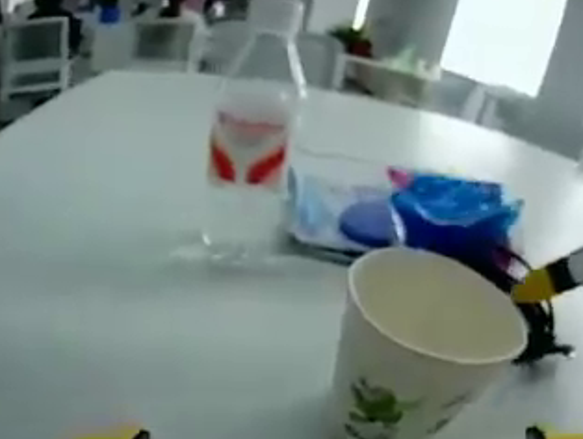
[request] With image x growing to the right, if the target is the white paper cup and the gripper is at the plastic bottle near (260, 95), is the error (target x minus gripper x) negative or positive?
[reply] Positive
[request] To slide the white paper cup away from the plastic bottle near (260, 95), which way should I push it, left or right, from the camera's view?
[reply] Right
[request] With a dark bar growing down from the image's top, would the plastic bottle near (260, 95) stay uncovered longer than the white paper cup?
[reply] No
